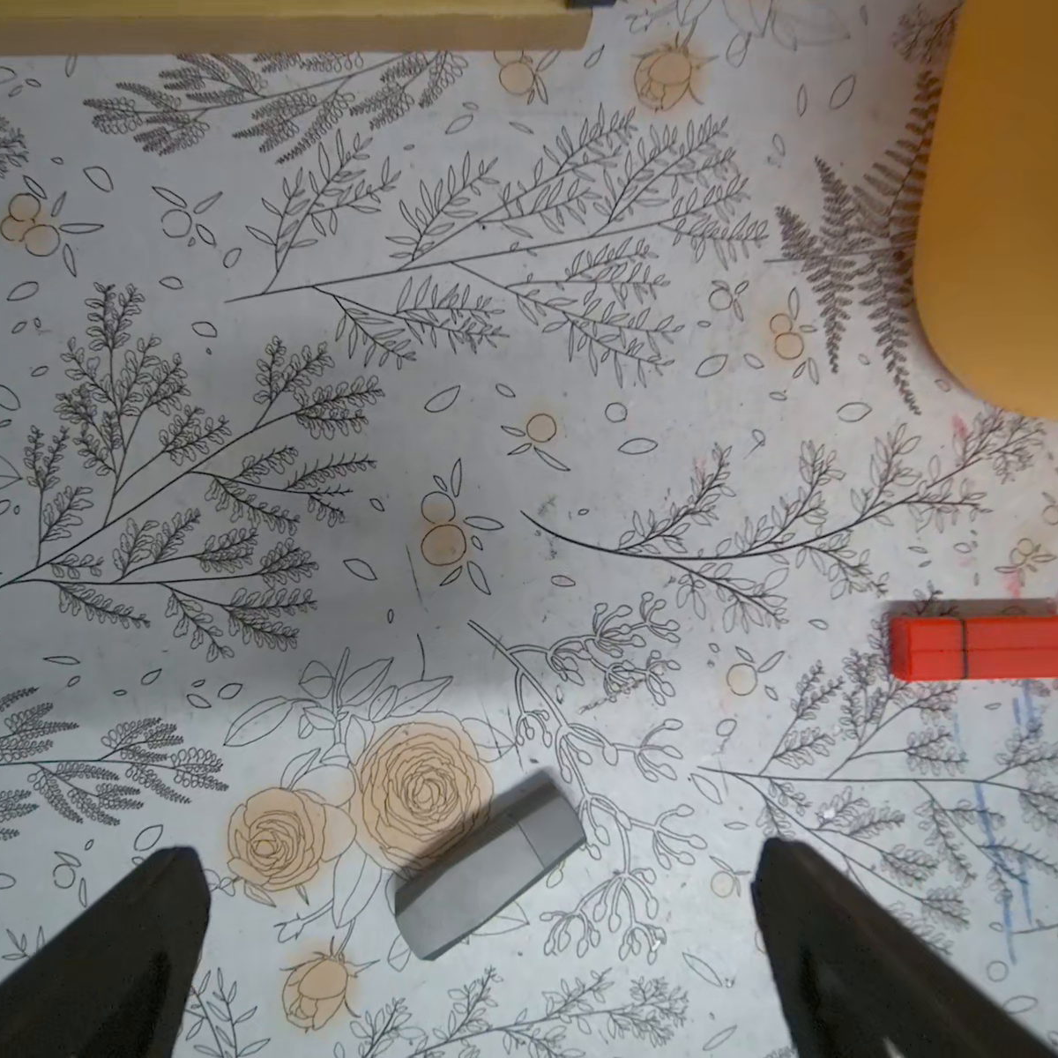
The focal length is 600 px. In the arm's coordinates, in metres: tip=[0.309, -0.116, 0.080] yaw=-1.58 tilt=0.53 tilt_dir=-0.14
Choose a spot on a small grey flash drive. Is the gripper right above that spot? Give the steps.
Small grey flash drive: pixel (480, 875)
Where the gripper would land: (450, 740)
Offset right in the picture ≈ 0.007 m
Offset up in the picture ≈ -0.031 m
Picture right, in the arm's axes = (cos(yaw), sin(yaw)) = (cos(-1.58), sin(-1.58)) = (-0.009, -1.000)
Picture up, in the arm's axes = (-sin(yaw), cos(yaw)) = (1.000, -0.009)
Move = offset right × picture right + offset up × picture up = 0.007 × (-0.009, -1.000) + (-0.031) × (1.000, -0.009) = (-0.031, -0.007) m
Target = tip + move = (0.309, -0.116) + (-0.031, -0.007) = (0.278, -0.123) m
Distance to move = √((-0.031)² + (-0.007)²) = 0.032 m
Lined up (within 0.02 m)? 0.032 ≥ 0.02, so no
